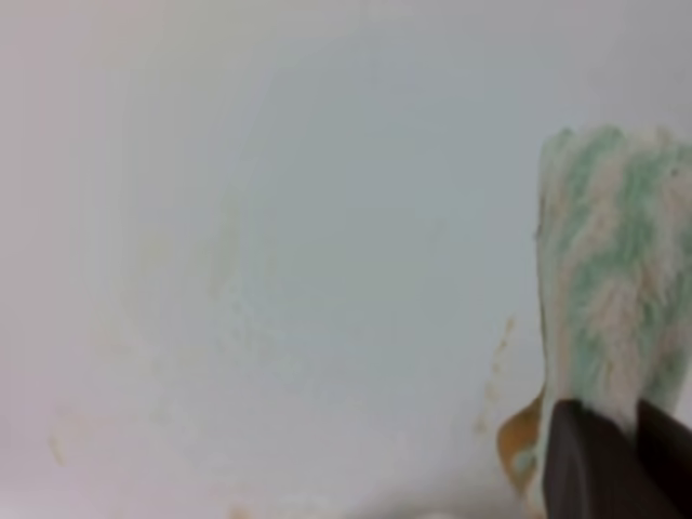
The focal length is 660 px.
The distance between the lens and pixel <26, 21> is 29 cm.
